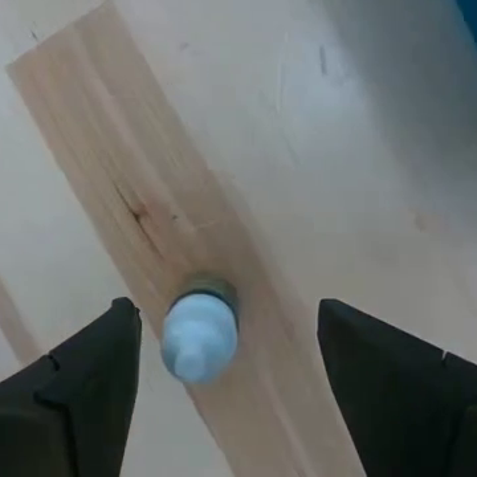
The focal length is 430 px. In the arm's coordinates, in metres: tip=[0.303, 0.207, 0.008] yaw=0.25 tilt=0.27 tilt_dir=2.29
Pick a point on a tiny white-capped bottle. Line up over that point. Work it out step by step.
Tiny white-capped bottle: at (202, 319)
Where the gripper would land: (231, 314)
Offset right in the picture ≈ -0.006 m
Offset up in the picture ≈ 0.002 m
Picture right, in the arm's axes = (cos(yaw), sin(yaw)) = (cos(0.25), sin(0.25)) = (0.969, 0.247)
Picture up, in the arm's axes = (-sin(yaw), cos(yaw)) = (-0.247, 0.969)
Move = offset right × picture right + offset up × picture up = -0.006 × (0.969, 0.247) + 0.002 × (-0.247, 0.969) = (-0.006, 0.000) m
Target = tip + move = (0.303, 0.207) + (-0.006, 0.000) = (0.297, 0.207) m
Distance to move = √((-0.006)² + 0.000²) = 0.006 m
Lined up before moving (within 0.02 m)? 0.006 < 0.02, so yes
